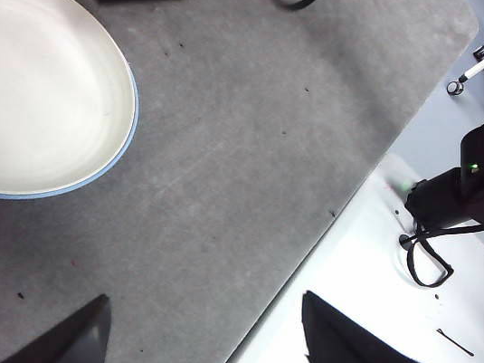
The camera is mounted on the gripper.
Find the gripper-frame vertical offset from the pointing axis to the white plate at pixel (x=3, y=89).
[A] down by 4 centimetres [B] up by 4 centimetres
B
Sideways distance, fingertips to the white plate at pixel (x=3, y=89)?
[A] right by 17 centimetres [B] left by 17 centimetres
B
